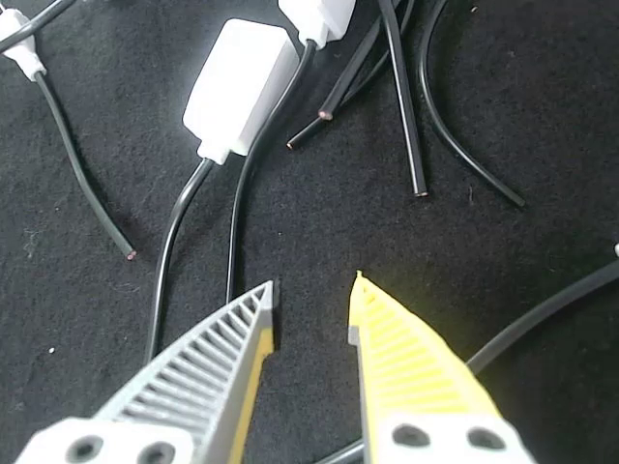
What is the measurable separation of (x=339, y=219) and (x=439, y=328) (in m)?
0.050

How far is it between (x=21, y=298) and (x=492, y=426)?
19.9 centimetres

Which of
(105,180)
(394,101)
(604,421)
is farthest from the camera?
(105,180)

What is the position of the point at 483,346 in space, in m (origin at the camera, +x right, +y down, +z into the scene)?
(0.058, 0.038, 0.139)

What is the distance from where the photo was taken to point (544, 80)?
6.01 inches

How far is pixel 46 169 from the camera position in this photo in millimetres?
210

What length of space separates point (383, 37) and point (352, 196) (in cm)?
6.4

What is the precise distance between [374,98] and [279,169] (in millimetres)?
46

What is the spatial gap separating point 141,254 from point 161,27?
0.355ft

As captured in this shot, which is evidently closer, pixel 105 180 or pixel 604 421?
pixel 604 421

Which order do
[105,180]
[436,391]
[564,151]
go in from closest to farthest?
[436,391], [564,151], [105,180]

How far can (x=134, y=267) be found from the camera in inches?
7.22

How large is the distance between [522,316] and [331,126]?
0.094 m

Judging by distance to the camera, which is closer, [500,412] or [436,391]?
[436,391]

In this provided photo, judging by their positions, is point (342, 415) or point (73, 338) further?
point (73, 338)

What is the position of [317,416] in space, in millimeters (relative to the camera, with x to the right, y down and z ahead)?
(7, 64, 149)

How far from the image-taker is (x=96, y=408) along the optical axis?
0.174 meters

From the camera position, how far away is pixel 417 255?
15.1cm

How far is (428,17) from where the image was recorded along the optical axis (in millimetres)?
168

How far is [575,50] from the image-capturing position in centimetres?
15.2

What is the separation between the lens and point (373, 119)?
167 millimetres

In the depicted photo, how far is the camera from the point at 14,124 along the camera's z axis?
22.3 centimetres

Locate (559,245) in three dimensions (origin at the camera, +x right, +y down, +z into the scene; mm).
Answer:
(82, 6, 139)
